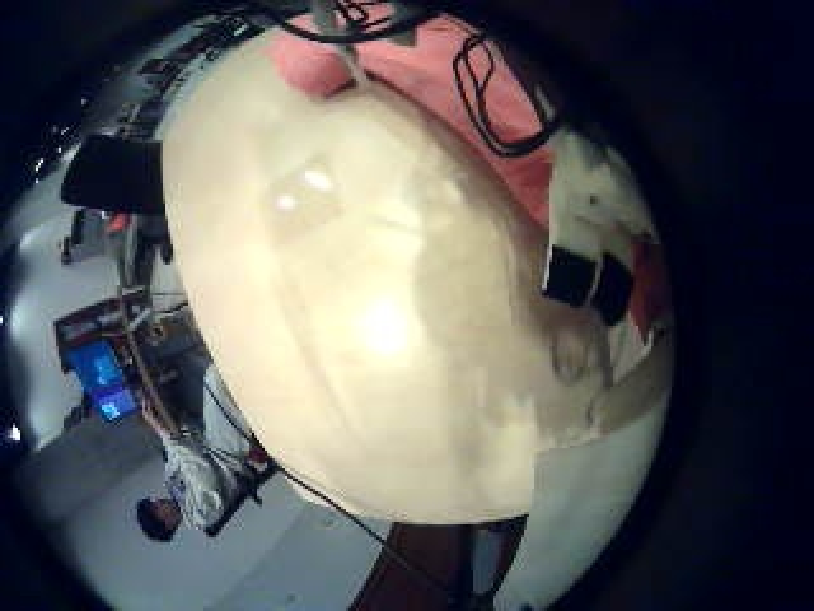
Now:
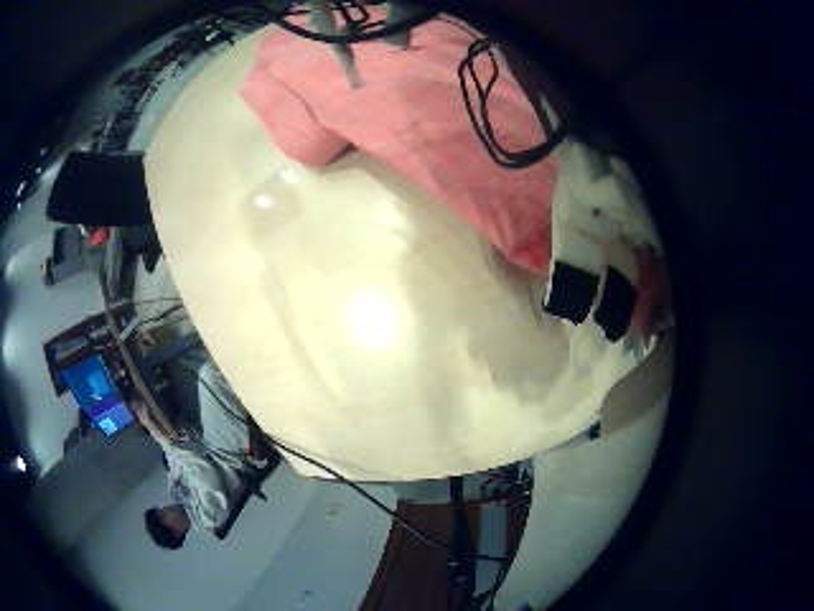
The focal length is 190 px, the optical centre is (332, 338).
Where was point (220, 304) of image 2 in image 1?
[229, 311]
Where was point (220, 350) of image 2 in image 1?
[224, 358]
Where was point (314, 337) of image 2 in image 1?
[333, 365]
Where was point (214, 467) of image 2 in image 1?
[213, 467]
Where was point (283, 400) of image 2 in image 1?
[290, 425]
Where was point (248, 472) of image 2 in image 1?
[246, 475]
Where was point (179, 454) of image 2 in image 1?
[178, 450]
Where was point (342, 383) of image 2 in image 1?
[359, 419]
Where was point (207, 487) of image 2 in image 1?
[203, 486]
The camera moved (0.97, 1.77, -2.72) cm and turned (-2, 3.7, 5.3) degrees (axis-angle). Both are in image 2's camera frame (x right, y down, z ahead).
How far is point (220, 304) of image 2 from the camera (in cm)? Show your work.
Match in image 1: (229, 311)
Lens distortion: too large to triangulate
Depth by eye ≈ 21.3 cm
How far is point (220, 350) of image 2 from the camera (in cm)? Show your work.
Match in image 1: (224, 358)
Lens distortion: too large to triangulate
Depth by eye ≈ 25.2 cm
